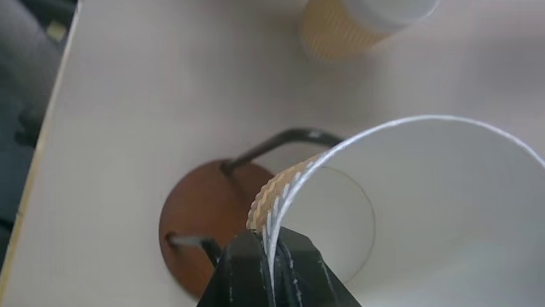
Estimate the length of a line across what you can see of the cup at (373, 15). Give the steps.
True size ≈ 9.3 cm
Opposite edges: (302, 15), (428, 15)
Size in pixels = 428 - 302 = 126 px
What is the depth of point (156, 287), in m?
0.268
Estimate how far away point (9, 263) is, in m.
0.249
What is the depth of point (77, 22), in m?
0.270
